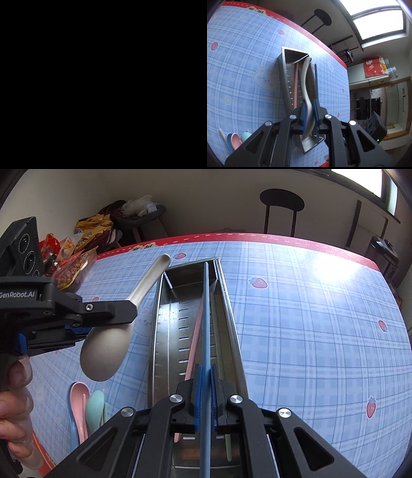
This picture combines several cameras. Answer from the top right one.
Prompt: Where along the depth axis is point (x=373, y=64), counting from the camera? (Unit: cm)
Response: I'd estimate 131.1 centimeters.

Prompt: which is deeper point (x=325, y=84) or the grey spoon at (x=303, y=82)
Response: Point (x=325, y=84) is further away.

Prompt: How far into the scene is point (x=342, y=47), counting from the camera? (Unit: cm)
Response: Around 135.9 centimeters.

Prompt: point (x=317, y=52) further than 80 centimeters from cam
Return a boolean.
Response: false

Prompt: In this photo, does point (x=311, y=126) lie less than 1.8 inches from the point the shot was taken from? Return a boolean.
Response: false

